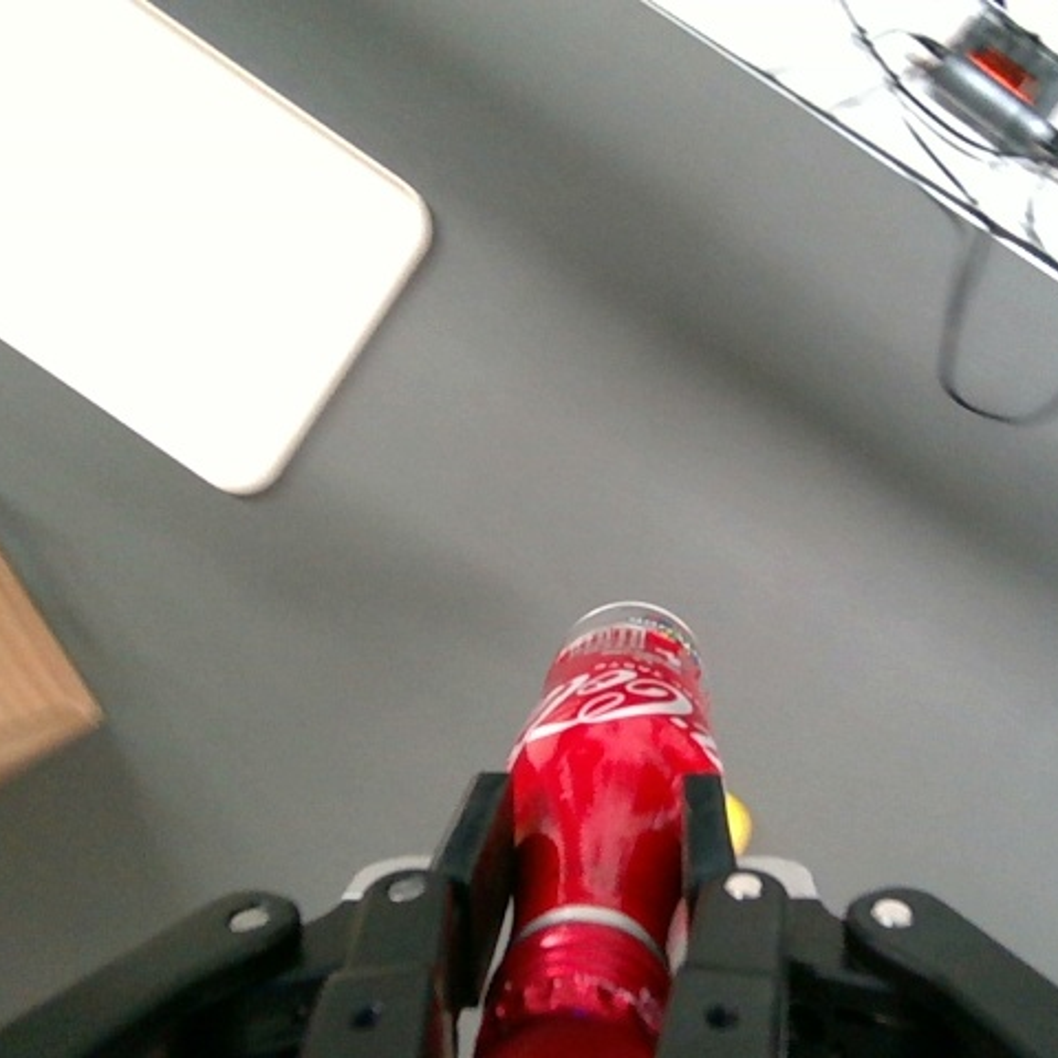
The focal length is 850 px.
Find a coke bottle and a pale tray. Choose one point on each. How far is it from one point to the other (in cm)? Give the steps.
Coke bottle: at (611, 761), depth ≈ 14.8 cm
Pale tray: at (144, 221), depth ≈ 63.1 cm
Gap in the image plane ≈ 45.6 cm
Depth gap = 63.1 − 14.8 = 48.3 cm
Total distance = √(gap in the image plane² + depth gap²) = √(45.6² + 48.3²) = 66.4 cm
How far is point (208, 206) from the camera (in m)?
0.63
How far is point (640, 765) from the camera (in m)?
0.15
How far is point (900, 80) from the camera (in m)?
0.62
